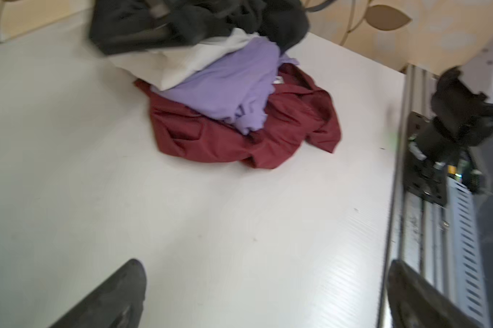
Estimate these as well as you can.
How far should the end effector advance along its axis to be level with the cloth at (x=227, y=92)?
309 millimetres along the approach axis.
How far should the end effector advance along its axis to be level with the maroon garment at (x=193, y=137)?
268 millimetres along the approach axis.
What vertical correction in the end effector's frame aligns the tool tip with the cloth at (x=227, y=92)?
The gripper's vertical error to the cloth at (x=227, y=92), expressed in its own frame, is 29 millimetres down.
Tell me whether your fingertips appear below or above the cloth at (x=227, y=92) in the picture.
The fingertips appear below the cloth at (x=227, y=92) in the picture.
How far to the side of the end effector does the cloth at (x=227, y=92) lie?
For the cloth at (x=227, y=92): 57 millimetres to the left.
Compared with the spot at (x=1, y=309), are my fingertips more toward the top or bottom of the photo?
The fingertips are nearer the top of the photo than the spot at (x=1, y=309).
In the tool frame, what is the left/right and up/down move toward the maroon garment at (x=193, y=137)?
To line the gripper up with the maroon garment at (x=193, y=137) in its own frame, it should move 107 millimetres to the left and 82 millimetres down.
